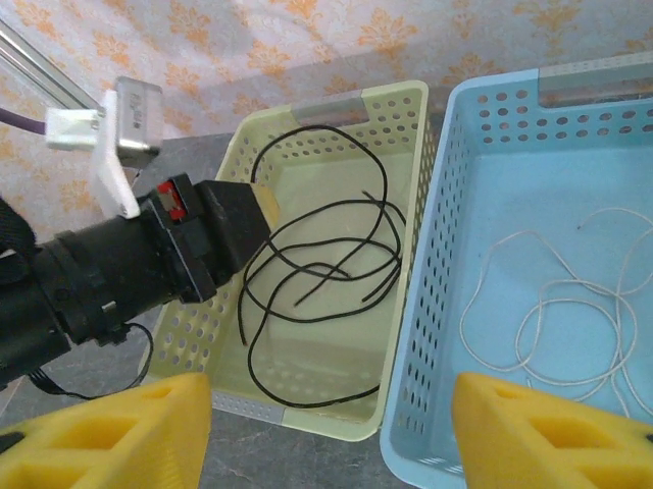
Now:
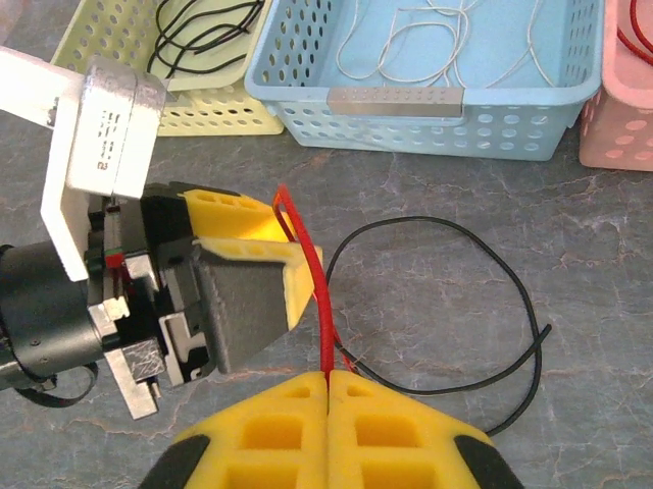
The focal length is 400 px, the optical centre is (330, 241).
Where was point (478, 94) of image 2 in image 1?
out of view
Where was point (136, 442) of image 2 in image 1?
out of view
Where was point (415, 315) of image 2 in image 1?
out of view
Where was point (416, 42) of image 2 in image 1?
[562, 326]
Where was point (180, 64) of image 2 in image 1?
[274, 307]
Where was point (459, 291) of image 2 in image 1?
out of view
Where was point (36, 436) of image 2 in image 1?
out of view
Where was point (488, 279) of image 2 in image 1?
out of view
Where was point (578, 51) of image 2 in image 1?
out of view
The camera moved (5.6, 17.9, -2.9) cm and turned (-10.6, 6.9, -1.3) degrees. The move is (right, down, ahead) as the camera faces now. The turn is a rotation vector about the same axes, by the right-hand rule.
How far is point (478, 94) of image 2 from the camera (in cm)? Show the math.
Match in image 1: out of view, so can't triangulate
Estimated depth ≈ 21.1 cm
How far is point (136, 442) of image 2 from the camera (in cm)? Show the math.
Match in image 1: out of view, so can't triangulate
Estimated depth ≈ 29.2 cm
